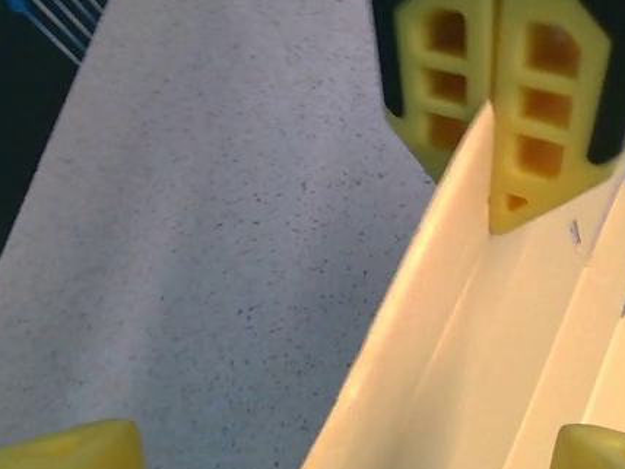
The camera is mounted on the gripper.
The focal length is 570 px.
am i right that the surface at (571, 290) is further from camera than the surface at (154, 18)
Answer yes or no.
No.
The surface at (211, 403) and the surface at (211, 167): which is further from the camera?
The surface at (211, 167).
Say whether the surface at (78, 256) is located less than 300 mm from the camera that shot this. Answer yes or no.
No.
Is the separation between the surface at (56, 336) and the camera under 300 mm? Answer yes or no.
No.
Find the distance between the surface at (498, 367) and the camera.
Approx. 170 mm.
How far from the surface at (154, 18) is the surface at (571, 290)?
Approx. 535 mm.
